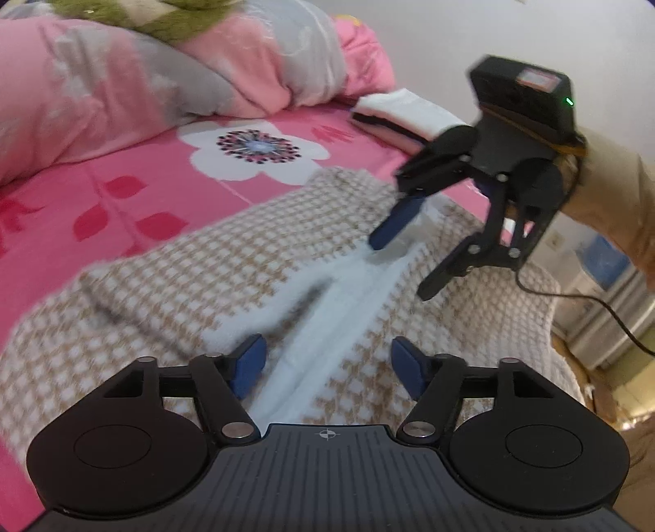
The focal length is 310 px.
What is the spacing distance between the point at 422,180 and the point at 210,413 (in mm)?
213

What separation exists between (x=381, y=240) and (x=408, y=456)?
193mm

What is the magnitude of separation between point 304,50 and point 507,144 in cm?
45.2

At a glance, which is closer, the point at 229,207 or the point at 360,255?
the point at 360,255

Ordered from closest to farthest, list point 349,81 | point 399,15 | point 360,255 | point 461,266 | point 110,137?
point 461,266 < point 360,255 < point 110,137 < point 349,81 < point 399,15

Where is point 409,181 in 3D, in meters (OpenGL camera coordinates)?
(0.063, 0.067, -0.223)

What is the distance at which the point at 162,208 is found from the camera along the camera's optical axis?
0.28 meters

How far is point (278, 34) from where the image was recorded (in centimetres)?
40.1

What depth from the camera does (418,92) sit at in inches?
51.33

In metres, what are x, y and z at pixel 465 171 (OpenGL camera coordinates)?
(0.106, 0.076, -0.213)

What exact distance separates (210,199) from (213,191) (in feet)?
0.06

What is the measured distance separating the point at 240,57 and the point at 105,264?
0.40m

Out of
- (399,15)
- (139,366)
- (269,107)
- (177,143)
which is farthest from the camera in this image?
(399,15)

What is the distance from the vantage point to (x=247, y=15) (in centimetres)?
35.2

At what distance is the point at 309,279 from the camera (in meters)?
0.19

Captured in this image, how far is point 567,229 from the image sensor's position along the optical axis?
126.7 centimetres

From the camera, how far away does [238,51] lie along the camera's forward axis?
0.37 metres

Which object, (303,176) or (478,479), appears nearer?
(478,479)

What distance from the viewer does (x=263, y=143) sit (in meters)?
0.45

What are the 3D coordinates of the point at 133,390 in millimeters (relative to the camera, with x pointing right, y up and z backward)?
(-58, -36, -74)

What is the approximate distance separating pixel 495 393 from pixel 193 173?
37.0 centimetres

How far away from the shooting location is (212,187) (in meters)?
0.33
